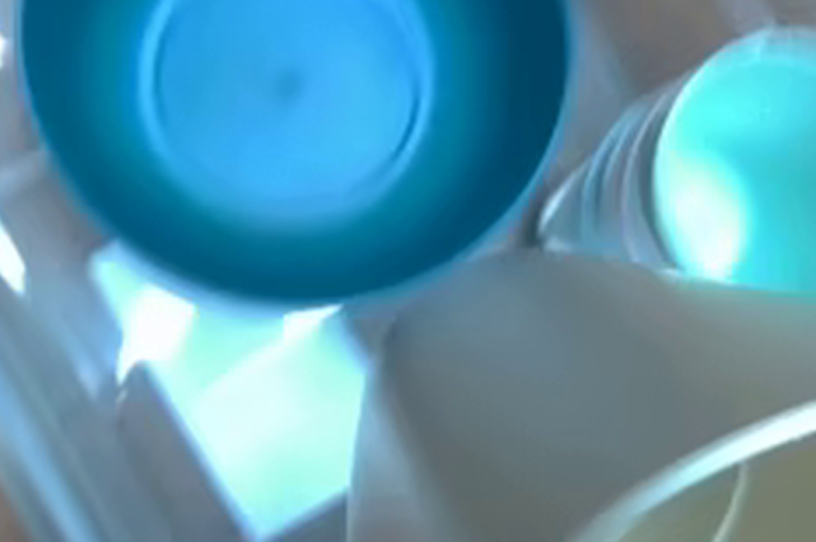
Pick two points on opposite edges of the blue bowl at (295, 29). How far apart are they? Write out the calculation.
Physical span ~ 16.7 cm
Opposite edges: (22, 33), (569, 33)
Span in the image = 569 - 22 = 547 px
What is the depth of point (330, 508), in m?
0.431
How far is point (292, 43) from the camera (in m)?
0.405
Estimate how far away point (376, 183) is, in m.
0.406
